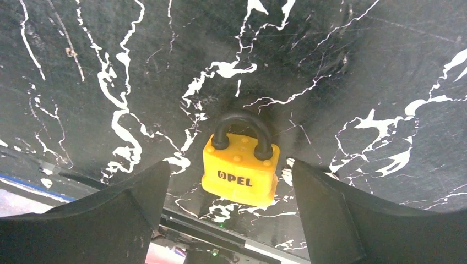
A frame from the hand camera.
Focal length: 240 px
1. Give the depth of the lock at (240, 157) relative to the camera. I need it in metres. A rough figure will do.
0.14 metres.
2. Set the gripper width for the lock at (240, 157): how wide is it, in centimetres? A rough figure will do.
4 centimetres.
